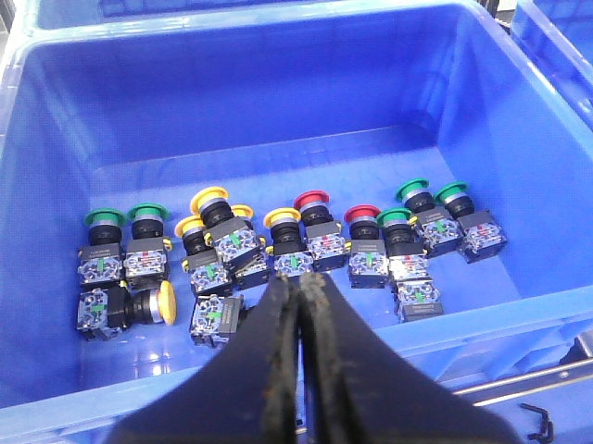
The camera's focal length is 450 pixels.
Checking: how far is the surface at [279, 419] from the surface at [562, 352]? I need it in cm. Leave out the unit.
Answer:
37.6
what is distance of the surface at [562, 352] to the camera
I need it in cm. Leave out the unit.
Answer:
36.2
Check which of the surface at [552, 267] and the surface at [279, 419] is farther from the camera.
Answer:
surface at [552, 267]
